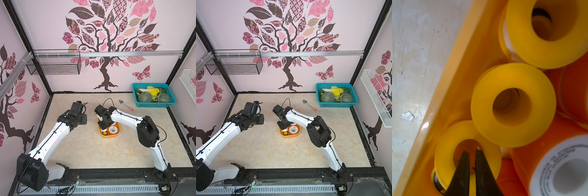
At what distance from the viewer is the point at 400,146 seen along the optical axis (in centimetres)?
12.4

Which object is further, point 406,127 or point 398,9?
point 406,127

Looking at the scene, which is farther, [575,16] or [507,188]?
[507,188]

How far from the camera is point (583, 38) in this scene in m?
0.08

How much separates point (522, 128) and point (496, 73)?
4.3 centimetres

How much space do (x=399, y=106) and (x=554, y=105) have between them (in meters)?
0.15

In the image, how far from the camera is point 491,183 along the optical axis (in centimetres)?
6.4

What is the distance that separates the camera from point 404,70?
0.347 feet

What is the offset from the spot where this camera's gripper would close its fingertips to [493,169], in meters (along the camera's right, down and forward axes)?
(0.018, 0.009, 0.002)

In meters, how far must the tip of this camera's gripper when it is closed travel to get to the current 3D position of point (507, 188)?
0.04

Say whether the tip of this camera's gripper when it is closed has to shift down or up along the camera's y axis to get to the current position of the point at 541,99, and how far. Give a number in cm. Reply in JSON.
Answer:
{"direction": "up", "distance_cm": 4.7}

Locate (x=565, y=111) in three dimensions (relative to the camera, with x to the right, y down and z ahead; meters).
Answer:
(0.062, 0.010, 0.105)

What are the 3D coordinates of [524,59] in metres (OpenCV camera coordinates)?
(0.022, -0.025, 0.079)

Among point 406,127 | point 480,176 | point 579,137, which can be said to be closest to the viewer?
point 480,176

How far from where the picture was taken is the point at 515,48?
76mm

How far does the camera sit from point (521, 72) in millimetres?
80

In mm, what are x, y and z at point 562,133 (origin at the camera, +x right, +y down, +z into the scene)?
(51, 24, 89)

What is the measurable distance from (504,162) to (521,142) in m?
0.06

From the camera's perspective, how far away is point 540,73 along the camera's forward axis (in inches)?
3.21

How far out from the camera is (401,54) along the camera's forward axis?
0.334ft

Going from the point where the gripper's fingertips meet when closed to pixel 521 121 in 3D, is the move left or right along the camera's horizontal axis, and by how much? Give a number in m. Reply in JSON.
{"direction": "right", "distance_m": 0.038}

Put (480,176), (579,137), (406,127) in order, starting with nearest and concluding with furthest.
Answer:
(480,176) < (579,137) < (406,127)

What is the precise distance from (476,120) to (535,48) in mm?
61

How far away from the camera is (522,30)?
0.242ft

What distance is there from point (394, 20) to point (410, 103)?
8.2cm

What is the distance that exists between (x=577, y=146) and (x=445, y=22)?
150 mm
